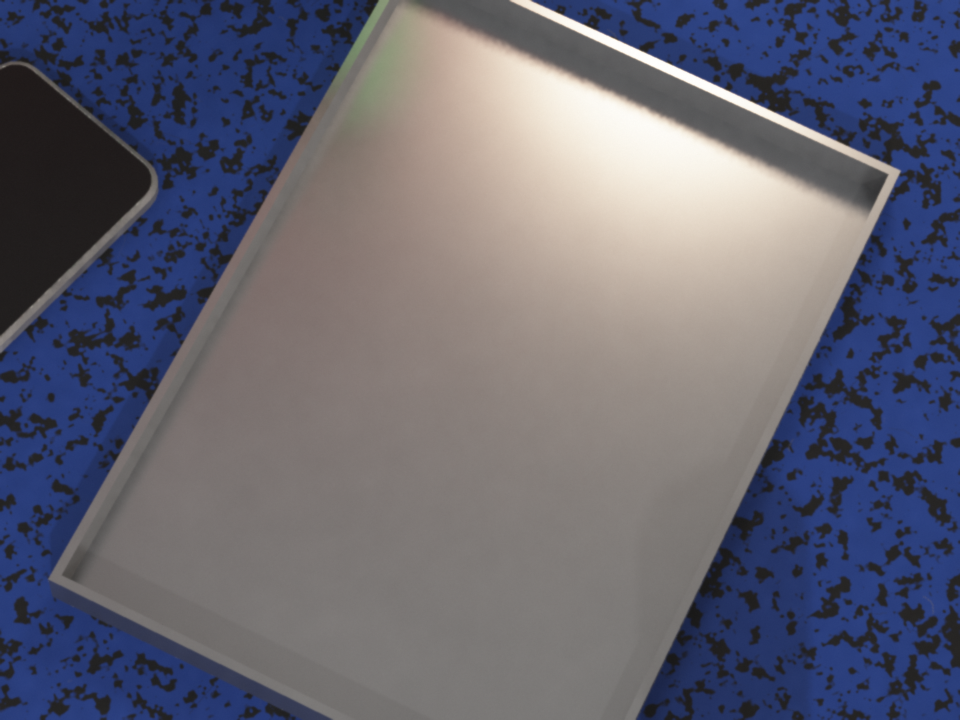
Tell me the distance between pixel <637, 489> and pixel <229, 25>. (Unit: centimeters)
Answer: 22.0 centimeters
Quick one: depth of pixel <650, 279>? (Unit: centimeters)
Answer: 105.1 centimeters
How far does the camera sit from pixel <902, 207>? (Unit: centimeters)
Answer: 107.0 centimeters
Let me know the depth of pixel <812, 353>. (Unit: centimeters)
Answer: 103.0 centimeters
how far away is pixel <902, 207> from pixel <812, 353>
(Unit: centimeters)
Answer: 7.4 centimeters
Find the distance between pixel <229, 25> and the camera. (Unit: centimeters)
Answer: 108.2 centimeters
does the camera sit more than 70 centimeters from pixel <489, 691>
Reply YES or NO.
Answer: YES
